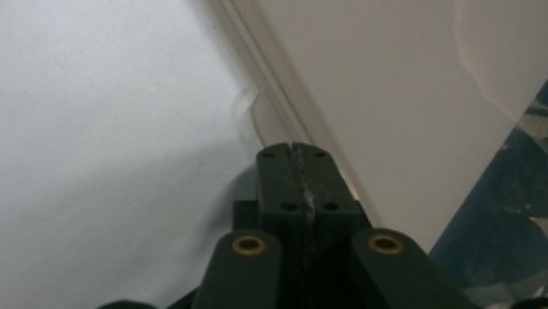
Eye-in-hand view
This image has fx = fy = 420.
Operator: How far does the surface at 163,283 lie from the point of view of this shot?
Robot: 96 mm
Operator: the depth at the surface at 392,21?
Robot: 146 mm
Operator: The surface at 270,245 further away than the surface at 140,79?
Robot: Nope
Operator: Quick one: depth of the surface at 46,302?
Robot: 83 mm
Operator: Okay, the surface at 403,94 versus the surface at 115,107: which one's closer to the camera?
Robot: The surface at 115,107
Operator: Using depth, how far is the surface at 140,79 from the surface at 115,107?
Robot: 9 mm
